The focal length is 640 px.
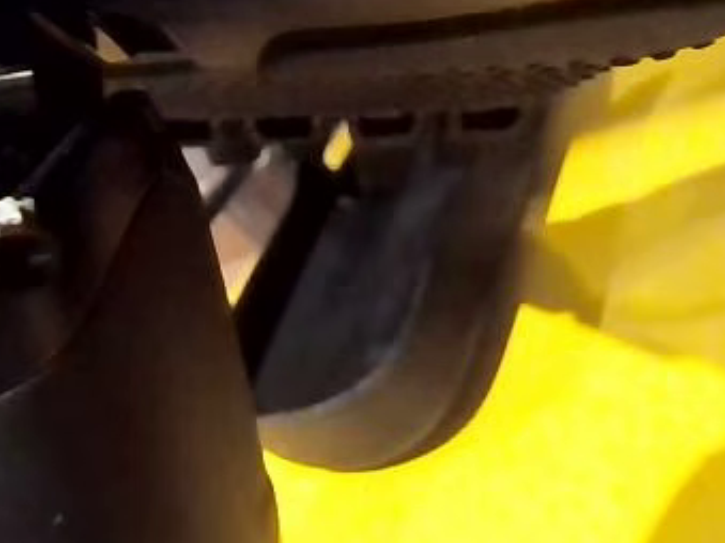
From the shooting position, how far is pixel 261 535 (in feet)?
0.290

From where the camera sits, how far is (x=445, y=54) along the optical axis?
2.78 inches

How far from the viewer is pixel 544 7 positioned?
0.219 feet

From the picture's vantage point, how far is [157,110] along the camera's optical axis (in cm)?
7.2

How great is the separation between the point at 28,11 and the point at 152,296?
31mm

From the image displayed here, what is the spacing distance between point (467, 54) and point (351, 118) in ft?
0.070

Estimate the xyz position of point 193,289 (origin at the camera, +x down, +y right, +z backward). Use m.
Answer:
(0.002, -0.019, -0.073)

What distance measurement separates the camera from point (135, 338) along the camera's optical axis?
0.202 feet

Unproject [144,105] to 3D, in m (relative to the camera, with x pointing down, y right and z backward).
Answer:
(-0.019, -0.025, -0.069)

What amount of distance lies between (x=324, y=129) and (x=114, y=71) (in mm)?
33

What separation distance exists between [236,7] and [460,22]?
0.94 inches

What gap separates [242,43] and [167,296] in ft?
0.094

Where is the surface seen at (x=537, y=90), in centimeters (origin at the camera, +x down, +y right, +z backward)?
(-2.3, 2.2, -8.3)

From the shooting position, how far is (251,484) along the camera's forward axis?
0.086m

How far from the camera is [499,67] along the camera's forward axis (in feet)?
0.245

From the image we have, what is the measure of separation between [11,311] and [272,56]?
4.0 cm

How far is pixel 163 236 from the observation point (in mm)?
67

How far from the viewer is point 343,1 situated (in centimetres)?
5.9
